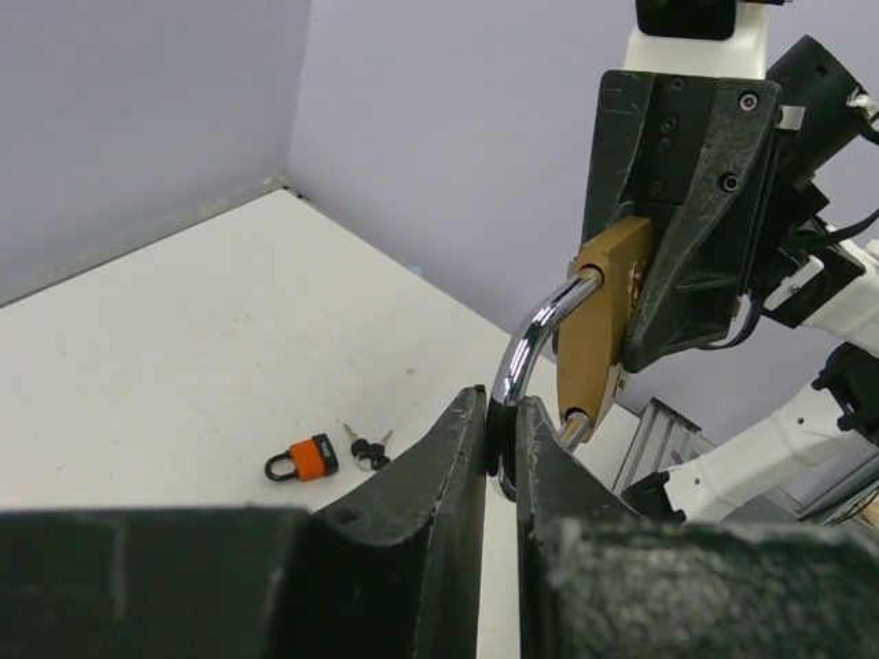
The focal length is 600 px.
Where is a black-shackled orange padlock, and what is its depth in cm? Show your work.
Pixel: (311, 453)
Edge pixels: (265, 474), (334, 451)
Apparent span = sqrt((334 - 265)^2 + (474 - 451)^2) = 73 px
Real span: about 7.4 cm
Distance = focal length * real span / apparent span = 600 * 7.4 / 73 = 60.8 cm
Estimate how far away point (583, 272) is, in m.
0.177
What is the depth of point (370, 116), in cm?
91.5
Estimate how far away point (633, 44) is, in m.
0.252
